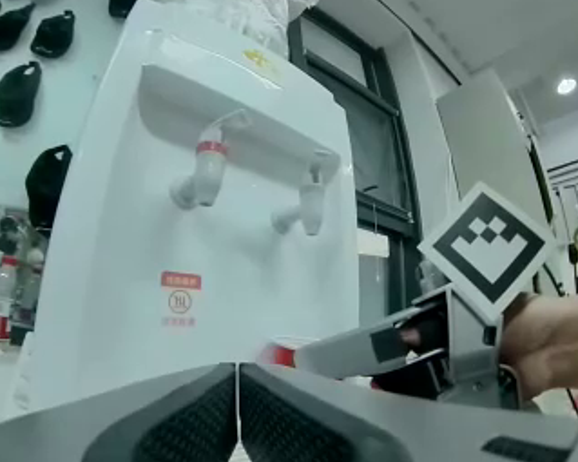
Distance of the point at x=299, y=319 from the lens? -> Approximately 27.1 centimetres.
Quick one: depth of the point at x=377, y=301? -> Approximately 154.3 centimetres.
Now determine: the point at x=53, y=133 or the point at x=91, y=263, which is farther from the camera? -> The point at x=53, y=133.
